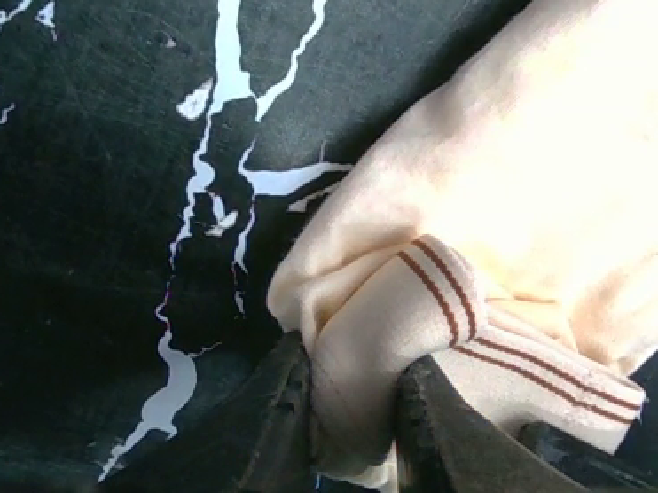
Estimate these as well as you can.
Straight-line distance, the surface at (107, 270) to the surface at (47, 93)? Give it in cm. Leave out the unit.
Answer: 3.3
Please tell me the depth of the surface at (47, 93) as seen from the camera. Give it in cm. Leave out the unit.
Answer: 12.4
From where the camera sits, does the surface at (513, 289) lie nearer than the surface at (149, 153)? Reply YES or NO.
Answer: NO
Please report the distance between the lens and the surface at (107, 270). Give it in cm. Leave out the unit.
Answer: 14.0
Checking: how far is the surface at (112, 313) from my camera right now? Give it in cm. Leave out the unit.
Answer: 14.4
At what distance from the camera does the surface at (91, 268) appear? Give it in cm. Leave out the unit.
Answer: 13.9
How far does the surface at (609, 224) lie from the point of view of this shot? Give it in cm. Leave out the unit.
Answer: 16.1
